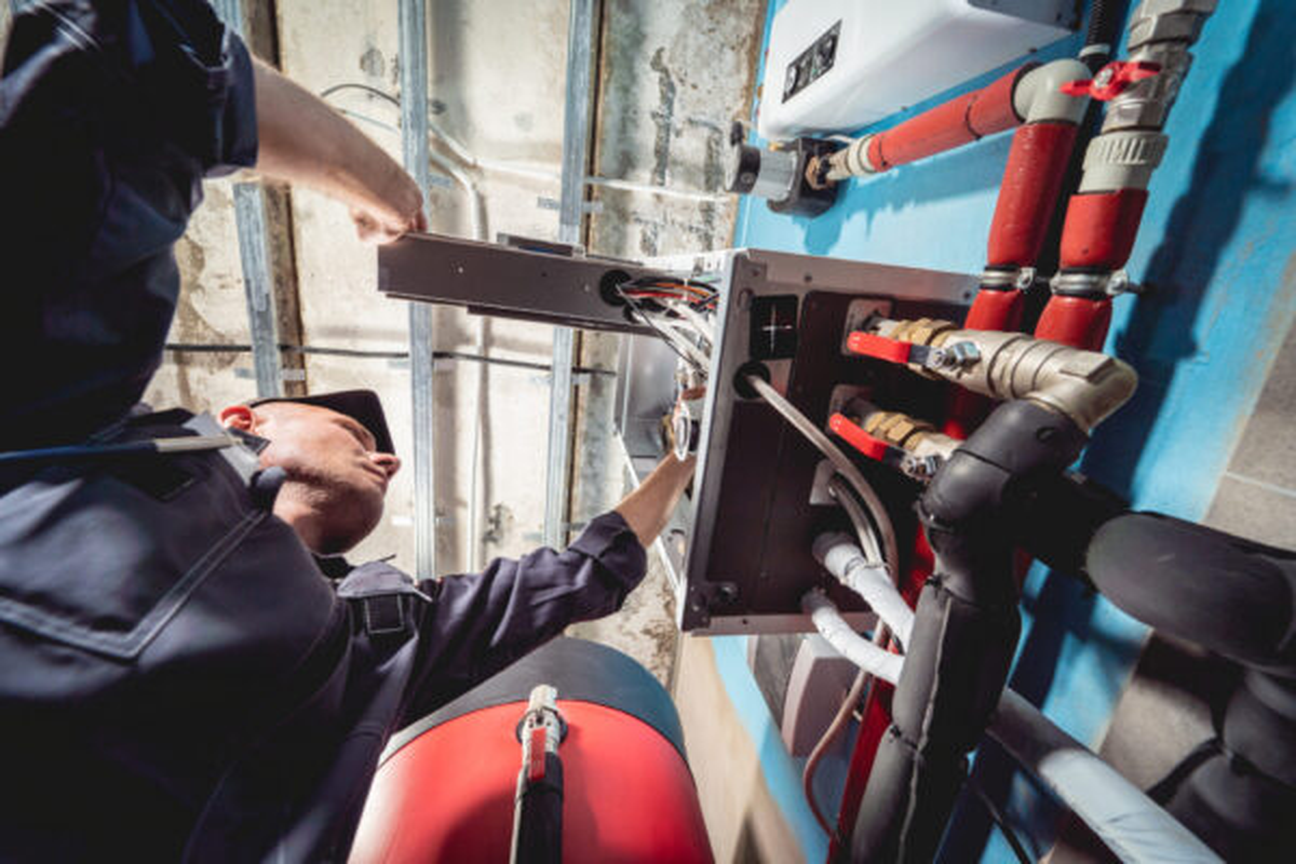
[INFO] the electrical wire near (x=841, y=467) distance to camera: 50.8 centimeters
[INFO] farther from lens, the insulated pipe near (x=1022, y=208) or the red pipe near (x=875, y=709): The red pipe
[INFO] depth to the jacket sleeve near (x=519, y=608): 68.1 centimeters
